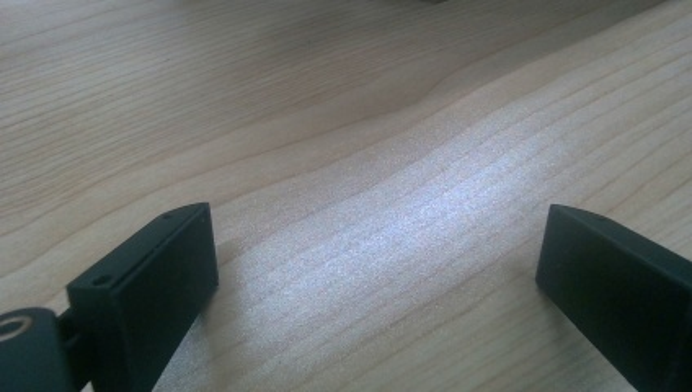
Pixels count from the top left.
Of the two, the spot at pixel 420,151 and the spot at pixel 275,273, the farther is the spot at pixel 420,151.
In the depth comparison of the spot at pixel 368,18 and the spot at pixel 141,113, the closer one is the spot at pixel 141,113.
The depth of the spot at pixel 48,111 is 180 mm.
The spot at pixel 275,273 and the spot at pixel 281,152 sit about 58 mm from each other.
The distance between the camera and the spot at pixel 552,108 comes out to 175 mm.
